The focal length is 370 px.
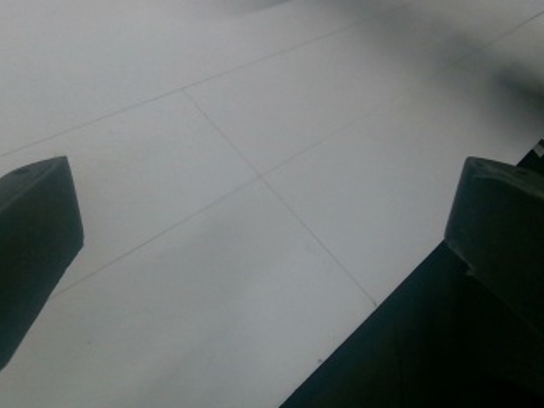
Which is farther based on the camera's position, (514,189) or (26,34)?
(26,34)

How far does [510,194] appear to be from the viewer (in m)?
0.072

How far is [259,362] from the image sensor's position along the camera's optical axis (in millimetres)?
185

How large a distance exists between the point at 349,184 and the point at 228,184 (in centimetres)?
8.7

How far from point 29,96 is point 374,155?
247 millimetres

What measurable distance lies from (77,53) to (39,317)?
19.3cm

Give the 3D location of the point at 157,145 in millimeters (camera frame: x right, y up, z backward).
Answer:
(-76, 39, -237)

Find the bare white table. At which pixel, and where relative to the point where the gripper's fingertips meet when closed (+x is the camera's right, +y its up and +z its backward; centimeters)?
(237, 102), offset (-2.2, 7.2, -17.1)

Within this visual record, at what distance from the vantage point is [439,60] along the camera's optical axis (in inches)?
15.37

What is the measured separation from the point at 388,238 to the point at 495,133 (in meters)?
0.180

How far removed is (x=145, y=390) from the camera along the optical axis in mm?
164

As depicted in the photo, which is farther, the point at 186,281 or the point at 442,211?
the point at 442,211

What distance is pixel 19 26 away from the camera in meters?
0.258

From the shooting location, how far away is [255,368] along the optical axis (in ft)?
0.603

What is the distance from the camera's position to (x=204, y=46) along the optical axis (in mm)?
303

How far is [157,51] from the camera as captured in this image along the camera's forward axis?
0.932ft

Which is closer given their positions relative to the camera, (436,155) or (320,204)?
(320,204)

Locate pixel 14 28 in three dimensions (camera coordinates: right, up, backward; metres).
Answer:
(-0.191, 0.131, -0.256)
